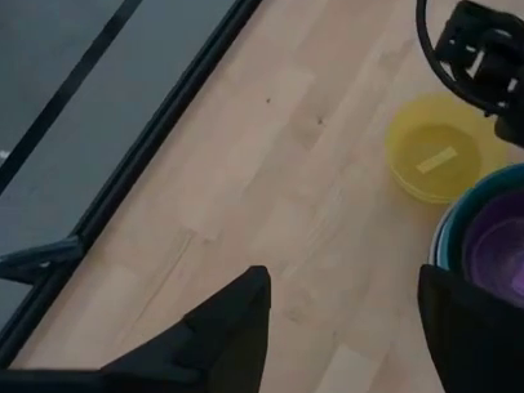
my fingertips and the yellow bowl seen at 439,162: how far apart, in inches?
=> 14.9
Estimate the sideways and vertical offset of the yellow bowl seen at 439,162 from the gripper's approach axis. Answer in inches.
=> right 5.1 / down 1.9
